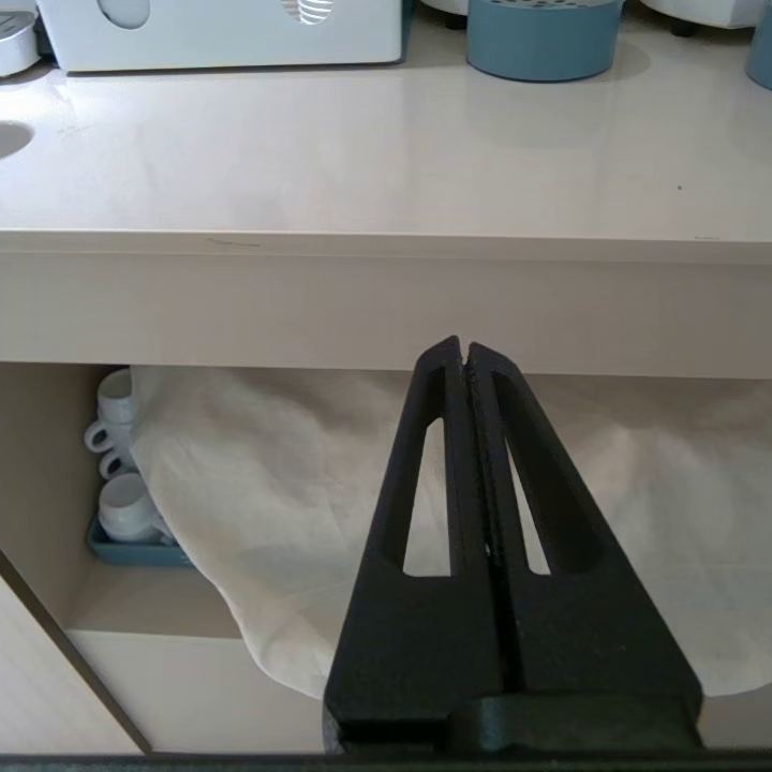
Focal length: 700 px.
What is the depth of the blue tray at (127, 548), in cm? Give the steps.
Real size ≈ 10.9 cm
Edge pixels: (87, 534), (179, 566)
Size in the image = √((179 - 87)² + (566 - 534)²) = 97 px
Distance = focal length × real size / size in the image = 700 × 10.9 / 97 = 78.7 cm
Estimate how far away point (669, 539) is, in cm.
67.5
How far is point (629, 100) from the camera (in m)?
0.51
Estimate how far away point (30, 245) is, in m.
0.40
